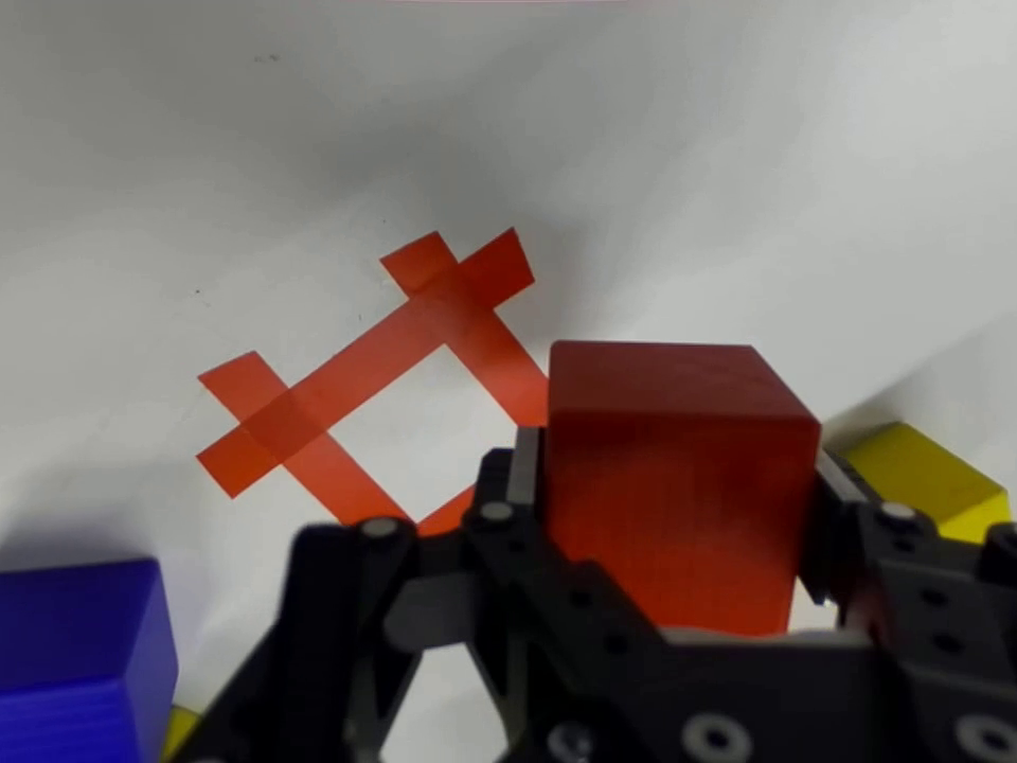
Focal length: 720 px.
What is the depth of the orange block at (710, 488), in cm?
13.8
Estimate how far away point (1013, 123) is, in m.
0.238
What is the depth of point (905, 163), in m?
0.235
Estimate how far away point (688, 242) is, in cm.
22.9
